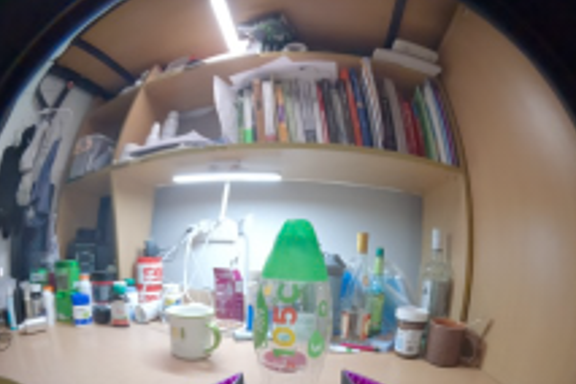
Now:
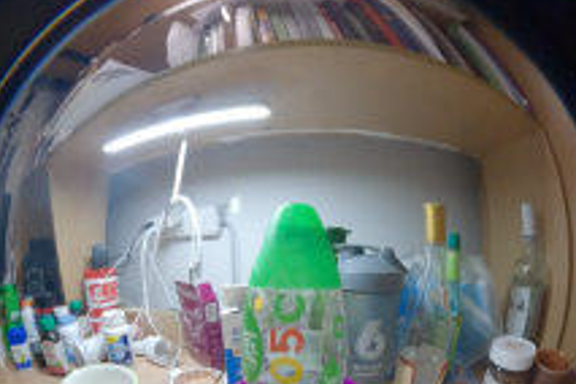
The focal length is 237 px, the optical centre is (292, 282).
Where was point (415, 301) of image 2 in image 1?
[351, 285]
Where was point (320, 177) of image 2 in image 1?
[307, 206]
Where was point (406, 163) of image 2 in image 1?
[368, 198]
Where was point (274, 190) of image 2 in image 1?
[276, 214]
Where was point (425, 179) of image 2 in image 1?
[381, 209]
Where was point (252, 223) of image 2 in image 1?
[261, 234]
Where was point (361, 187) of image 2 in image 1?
[334, 215]
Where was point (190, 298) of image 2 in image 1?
[225, 278]
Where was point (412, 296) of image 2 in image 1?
[350, 280]
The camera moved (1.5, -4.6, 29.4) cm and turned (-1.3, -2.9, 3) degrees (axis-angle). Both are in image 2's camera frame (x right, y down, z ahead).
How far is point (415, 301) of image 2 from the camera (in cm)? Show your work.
In image 1: (351, 285)
Lens distortion: too large to triangulate
Estimated depth ≈ 28.6 cm
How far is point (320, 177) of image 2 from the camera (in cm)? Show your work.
In image 1: (307, 206)
Lens distortion: too large to triangulate
Estimated depth ≈ 52.3 cm
